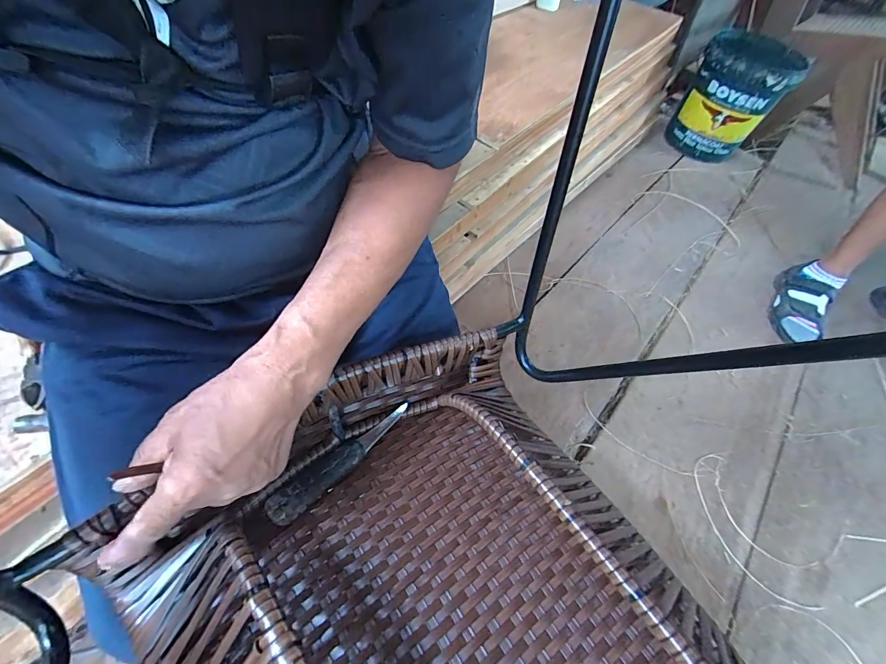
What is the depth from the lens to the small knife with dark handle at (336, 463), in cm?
36.0
